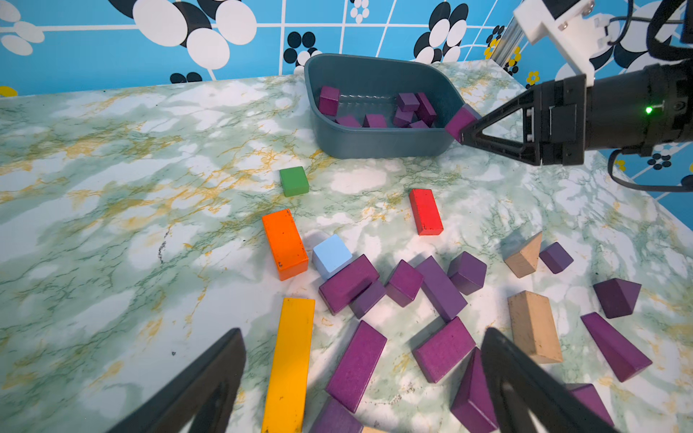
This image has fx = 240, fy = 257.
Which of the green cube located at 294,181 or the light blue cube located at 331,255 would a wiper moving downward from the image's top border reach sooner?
The green cube.
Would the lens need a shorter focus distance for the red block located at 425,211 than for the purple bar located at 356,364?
No.
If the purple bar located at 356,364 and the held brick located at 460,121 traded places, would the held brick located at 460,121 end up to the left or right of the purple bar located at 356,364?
Left.
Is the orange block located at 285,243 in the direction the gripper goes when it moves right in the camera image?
No.
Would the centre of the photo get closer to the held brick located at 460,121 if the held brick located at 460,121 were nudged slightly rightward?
No.
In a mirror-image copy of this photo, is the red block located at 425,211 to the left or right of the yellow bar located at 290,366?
Left.
